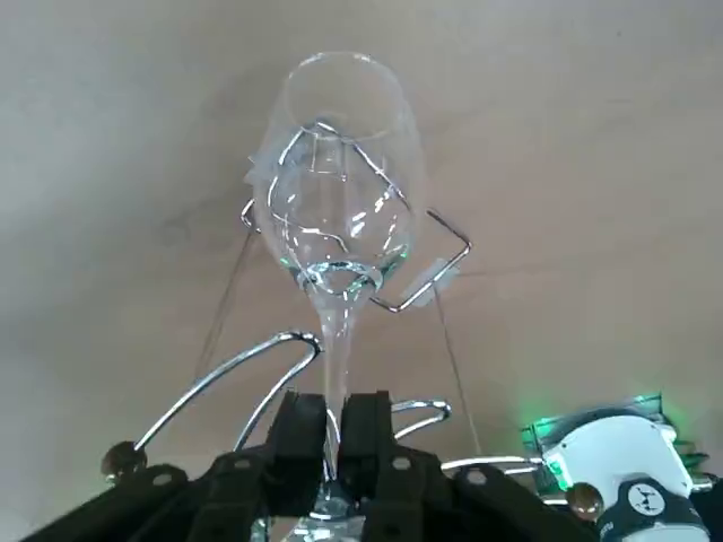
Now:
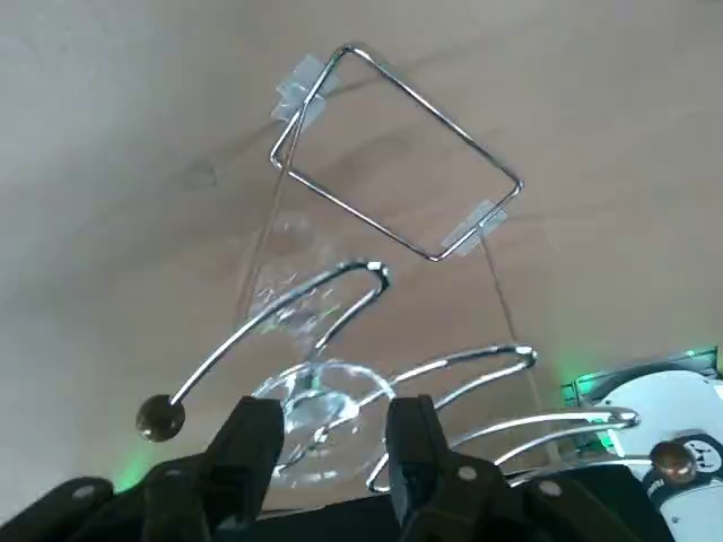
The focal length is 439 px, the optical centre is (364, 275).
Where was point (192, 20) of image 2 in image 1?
[172, 97]
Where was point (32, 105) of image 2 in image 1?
[18, 163]
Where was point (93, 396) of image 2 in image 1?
[55, 438]
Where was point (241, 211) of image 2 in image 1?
[212, 262]
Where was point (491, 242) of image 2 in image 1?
[445, 295]
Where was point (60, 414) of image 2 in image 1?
[19, 457]
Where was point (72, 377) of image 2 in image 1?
[36, 419]
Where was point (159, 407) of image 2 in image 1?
[123, 453]
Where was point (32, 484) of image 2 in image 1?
out of view
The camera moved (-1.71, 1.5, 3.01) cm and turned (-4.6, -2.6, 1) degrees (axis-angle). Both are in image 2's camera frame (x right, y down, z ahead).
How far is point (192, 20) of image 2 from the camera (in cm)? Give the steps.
Same point in image 1: (172, 97)
Lens distortion: small
Without the rotation = (172, 97) rotated by (4.6, 2.6, -1) degrees = (185, 62)
Parallax in y = 62 - 20 = 42 px
Pixels from centre = 62 - 275 = -213 px
Depth = (focal length * move down - pixels from centre * move ahead) / parallax = (439 * 1.5 - (-213) * 3.01) / 42 = (658.5 - (-641.13)) / 42 = 1299.63 / 42 = 30.9 cm
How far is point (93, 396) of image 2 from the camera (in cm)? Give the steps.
Same point in image 1: (55, 438)
Lens distortion: small
Without the rotation = (55, 438) rotated by (4.6, 2.6, -1) degrees = (94, 400)
Parallax in y = 400 - 396 = 4 px, too small to triangulate
Depth ~ 62.6 cm
